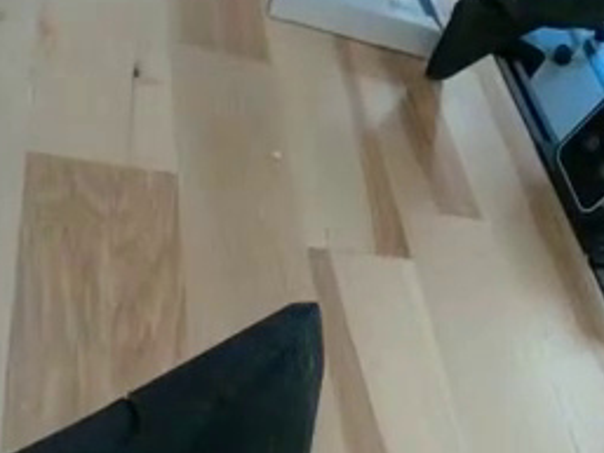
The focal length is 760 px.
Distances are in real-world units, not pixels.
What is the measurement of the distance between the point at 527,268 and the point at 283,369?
0.817 ft

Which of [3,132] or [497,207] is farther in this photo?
[497,207]

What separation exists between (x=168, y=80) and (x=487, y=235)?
14.3 centimetres

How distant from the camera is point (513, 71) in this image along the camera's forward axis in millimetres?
428

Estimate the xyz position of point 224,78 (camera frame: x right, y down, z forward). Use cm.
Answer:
(-3.0, -6.0, 32.4)

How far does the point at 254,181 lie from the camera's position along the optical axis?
11.48 inches

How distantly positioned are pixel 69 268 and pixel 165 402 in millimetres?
171

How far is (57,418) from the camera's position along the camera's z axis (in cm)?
21.1

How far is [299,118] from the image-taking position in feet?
1.07

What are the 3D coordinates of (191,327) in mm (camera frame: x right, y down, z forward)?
(-31, 30, 242)

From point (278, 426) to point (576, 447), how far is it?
0.21m

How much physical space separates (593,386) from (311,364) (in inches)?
8.76

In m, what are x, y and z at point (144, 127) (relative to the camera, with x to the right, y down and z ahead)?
(-0.054, -0.035, 0.288)

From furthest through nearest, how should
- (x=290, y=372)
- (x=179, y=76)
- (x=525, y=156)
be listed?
(x=525, y=156)
(x=179, y=76)
(x=290, y=372)

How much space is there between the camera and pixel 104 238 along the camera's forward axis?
0.825 feet

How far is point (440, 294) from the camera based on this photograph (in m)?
0.29

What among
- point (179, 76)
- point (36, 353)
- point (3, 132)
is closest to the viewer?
point (36, 353)

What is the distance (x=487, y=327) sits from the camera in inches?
11.26

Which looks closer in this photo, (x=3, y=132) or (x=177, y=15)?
(x=3, y=132)

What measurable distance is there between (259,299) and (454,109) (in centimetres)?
16.9

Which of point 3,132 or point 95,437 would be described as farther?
point 3,132

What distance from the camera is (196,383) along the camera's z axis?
8.2cm

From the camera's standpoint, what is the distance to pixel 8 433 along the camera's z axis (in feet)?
0.67
